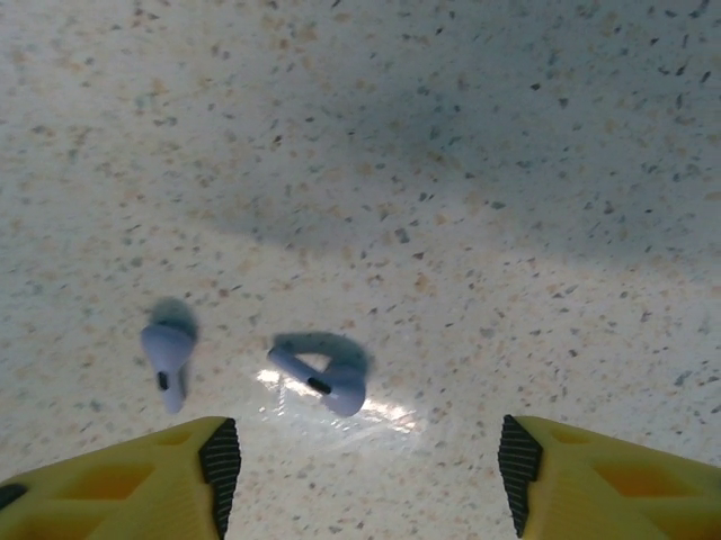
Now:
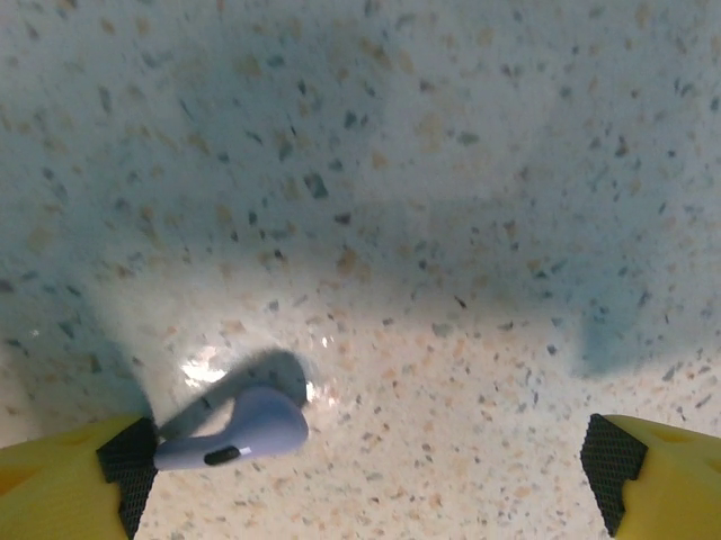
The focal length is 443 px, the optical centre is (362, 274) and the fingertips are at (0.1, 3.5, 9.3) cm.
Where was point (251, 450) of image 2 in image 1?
[336, 398]
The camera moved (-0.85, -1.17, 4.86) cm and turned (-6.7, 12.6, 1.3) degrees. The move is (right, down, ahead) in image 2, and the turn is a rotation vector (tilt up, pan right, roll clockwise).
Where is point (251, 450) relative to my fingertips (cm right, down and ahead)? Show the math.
Same point in image 1: (336, 398)
Lens distortion: small
Corrected for the turn = (336, 398) rotated by (6.7, -12.6, -1.3) degrees = (240, 349)
Shift in y = 349 - 450 = -101 px
Pixels from centre = 349 - 274 = 75 px
Depth = (focal length * move down - pixels from centre * move ahead) / shift = (443 * (-1.17) - 75 * 4.86) / (-101) = (-518.31 - 364.5) / (-101) = -882.81 / (-101) = 8.7 cm
Right of the camera = (x - centre x) * depth / focal length = (251 - 362) * 8.7 / 443 = -2.2 cm
Down from the camera = (y - centre y) * depth / focal length = (450 - 274) * 8.7 / 443 = 3.5 cm
Offset = (right, down, depth) - fingertips = (-2.2, 3.5, 8.7) - (0.1, 3.5, 9.3) = (-2.3, 0.0, -0.6) cm
Between the fingers? maybe
